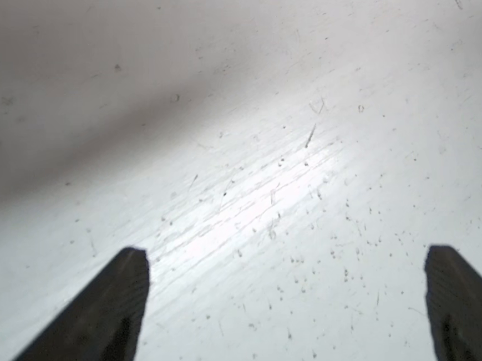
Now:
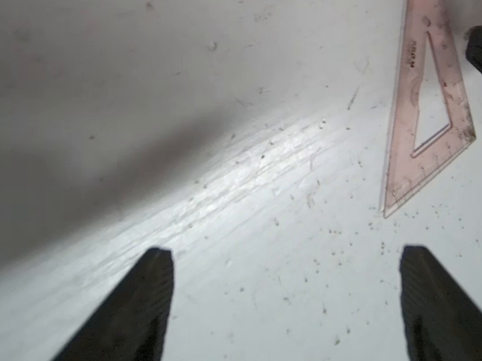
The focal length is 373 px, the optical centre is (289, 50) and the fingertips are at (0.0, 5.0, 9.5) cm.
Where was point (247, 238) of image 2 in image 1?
[212, 268]
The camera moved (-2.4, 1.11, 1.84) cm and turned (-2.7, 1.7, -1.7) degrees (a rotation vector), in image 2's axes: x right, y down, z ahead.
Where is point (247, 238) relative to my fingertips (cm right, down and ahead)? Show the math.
Same point in image 1: (212, 268)
Lens distortion: small
Corrected for the turn = (212, 268) rotated by (2.7, -1.7, 1.7) degrees = (196, 244)
Shift in x = 196 - 247 = -51 px
Pixels from centre = 196 - 289 = -93 px
Depth = (focal length · move right - pixels from centre · move ahead) / shift = (373 · (-2.4) - (-93) · 1.84) / (-51) = (-895.2 - (-171.12)) / (-51) = -724.08 / (-51) = 14.2 cm
Right of the camera ≈ -1.6 cm
Down from the camera ≈ 6.7 cm
Offset = (right, down, depth) - fingertips = (-1.6, 6.7, 14.2) - (0.0, 5.0, 9.5) = (-1.6, 1.7, 4.7) cm
Between the fingers? no
